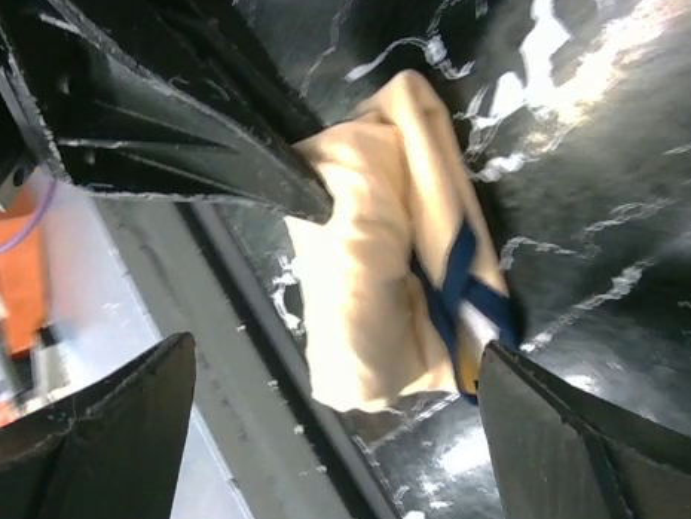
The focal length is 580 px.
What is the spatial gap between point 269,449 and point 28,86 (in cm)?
23.9

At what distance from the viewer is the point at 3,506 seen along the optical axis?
6.4 cm

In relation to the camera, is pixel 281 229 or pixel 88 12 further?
pixel 281 229

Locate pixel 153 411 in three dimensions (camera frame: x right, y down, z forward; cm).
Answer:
(-3.8, 3.0, 11.5)

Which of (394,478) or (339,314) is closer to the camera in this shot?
(339,314)

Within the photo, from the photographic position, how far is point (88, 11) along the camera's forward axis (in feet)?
0.388

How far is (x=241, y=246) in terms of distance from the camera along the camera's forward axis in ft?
0.946

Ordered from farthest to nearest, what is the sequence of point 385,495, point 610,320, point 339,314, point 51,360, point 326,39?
point 51,360 → point 385,495 → point 326,39 → point 339,314 → point 610,320

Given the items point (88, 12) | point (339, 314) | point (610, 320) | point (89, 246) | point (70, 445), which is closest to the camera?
point (70, 445)

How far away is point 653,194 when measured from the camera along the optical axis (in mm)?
129

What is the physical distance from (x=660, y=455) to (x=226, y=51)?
0.430 feet

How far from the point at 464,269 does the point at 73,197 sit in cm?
43.6

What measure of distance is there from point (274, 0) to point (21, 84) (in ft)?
0.357

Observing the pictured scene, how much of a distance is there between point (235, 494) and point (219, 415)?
64 mm

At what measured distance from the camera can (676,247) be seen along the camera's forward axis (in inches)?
5.03

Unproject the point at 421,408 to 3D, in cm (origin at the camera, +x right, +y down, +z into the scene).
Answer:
(2.8, 5.5, 21.3)

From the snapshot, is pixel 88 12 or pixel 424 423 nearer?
pixel 88 12

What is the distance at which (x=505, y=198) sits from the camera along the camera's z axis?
15.9 cm

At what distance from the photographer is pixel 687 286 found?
0.128 metres

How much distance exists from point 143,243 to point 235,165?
0.802ft

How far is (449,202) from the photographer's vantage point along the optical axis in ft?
0.526

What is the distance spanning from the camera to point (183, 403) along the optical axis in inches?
5.38

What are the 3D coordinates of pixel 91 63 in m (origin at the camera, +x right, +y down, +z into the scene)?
(-0.064, -0.049, 0.146)
